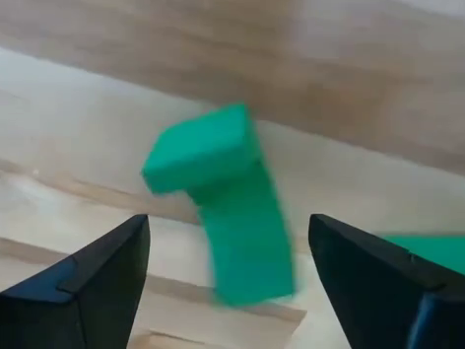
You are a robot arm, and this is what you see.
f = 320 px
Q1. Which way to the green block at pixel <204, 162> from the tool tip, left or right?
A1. Left, that's it.

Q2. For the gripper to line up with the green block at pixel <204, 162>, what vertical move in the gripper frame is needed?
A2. Moving 2.6 centimetres up aligns it.

